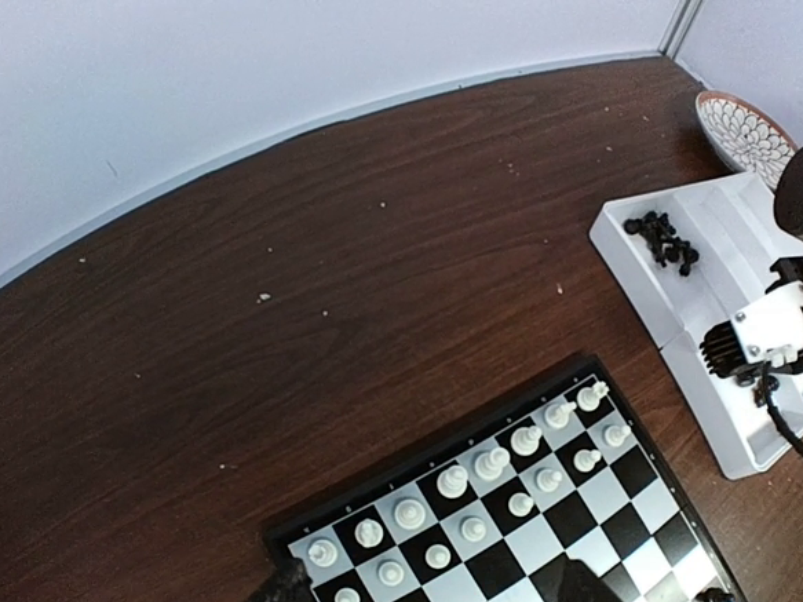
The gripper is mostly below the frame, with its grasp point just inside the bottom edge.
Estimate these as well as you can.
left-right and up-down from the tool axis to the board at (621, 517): right: 13cm, then down: 15cm
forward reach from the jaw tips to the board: 16cm
